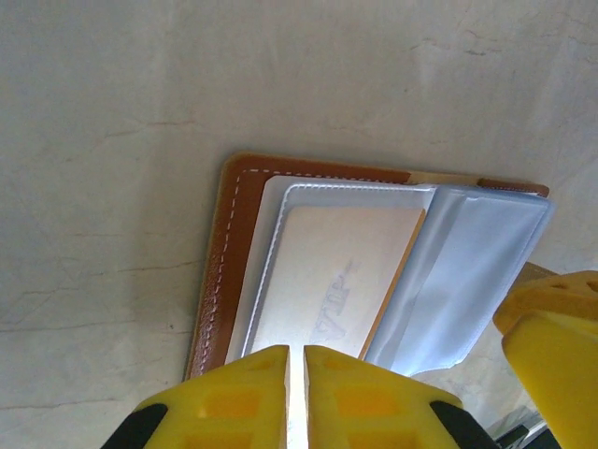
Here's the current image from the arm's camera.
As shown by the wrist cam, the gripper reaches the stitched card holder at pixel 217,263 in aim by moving up.
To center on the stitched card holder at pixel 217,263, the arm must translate left.
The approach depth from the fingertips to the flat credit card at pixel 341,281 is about one inch.
